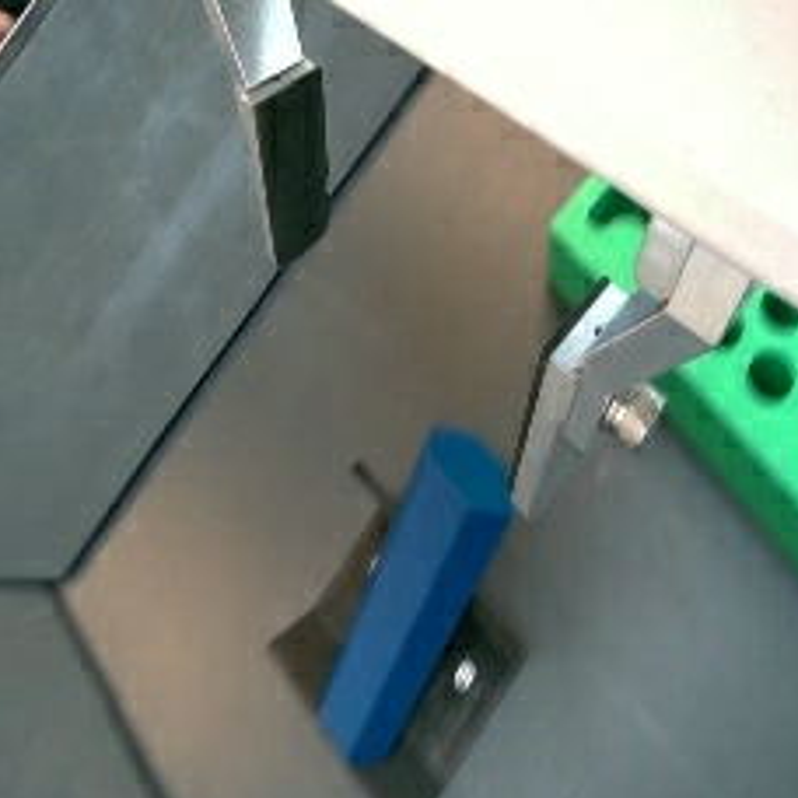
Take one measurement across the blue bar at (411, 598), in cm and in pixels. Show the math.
Physical span ≈ 4.7 cm
Edges: (369, 581), (460, 618)
Apparent span = √((460 - 369)² + (618 - 581)²) = 98 px
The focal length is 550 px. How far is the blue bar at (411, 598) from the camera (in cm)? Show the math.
Depth = focal length · physical span / apparent span = 550 · 4.7 / 98 = 26.4 cm
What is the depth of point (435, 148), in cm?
43.4
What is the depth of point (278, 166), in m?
0.147
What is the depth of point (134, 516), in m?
0.436
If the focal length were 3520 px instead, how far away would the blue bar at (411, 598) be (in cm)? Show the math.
Depth = focal length · physical span / apparent span = 3520 · 4.7 / 98 = 168.8 cm
